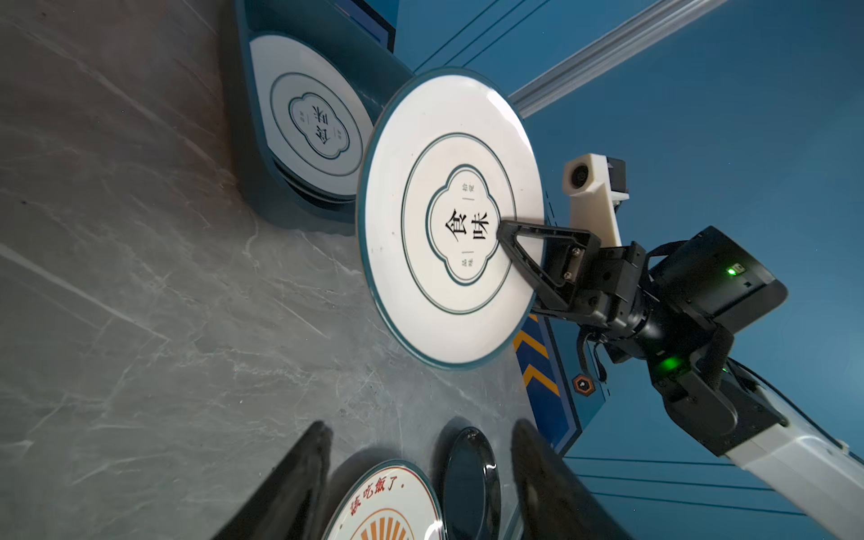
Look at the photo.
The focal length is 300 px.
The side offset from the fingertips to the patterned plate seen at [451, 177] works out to 23 millimeters right.
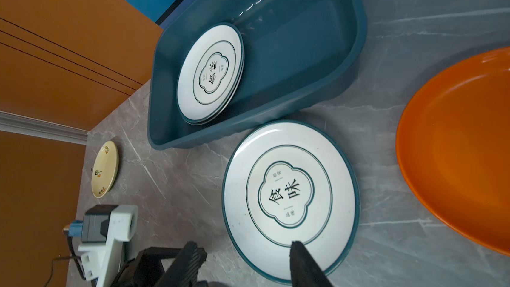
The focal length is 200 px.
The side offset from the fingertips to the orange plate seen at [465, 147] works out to 193 millimeters right.
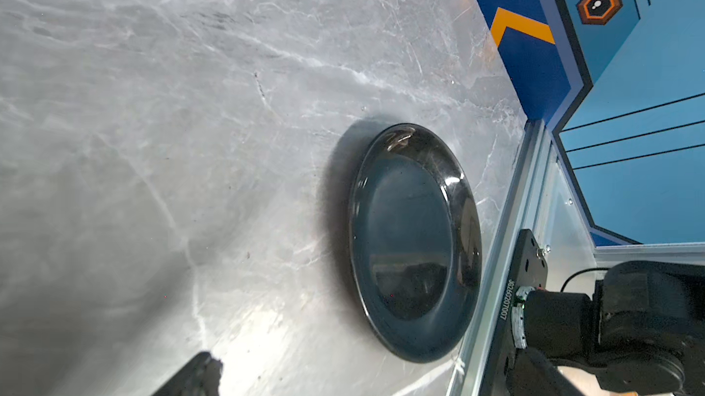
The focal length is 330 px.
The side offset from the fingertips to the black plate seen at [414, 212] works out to 38 millimeters right.
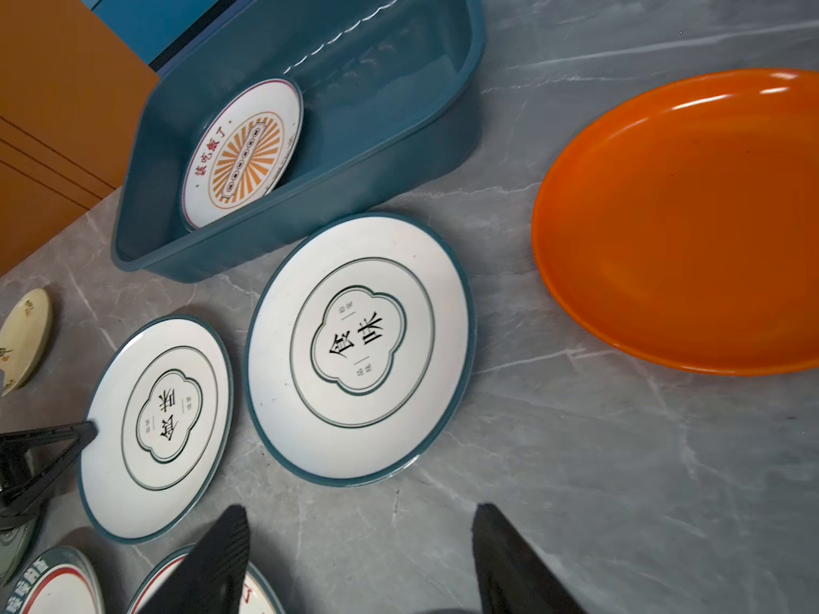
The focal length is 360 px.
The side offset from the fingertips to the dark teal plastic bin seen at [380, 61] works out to 24 millimeters right.
